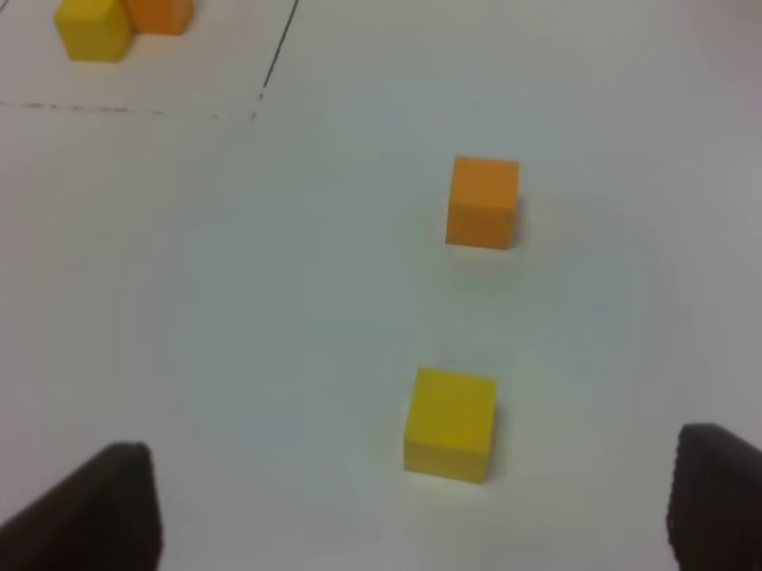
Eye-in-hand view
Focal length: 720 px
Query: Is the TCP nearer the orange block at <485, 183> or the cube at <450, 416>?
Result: cube
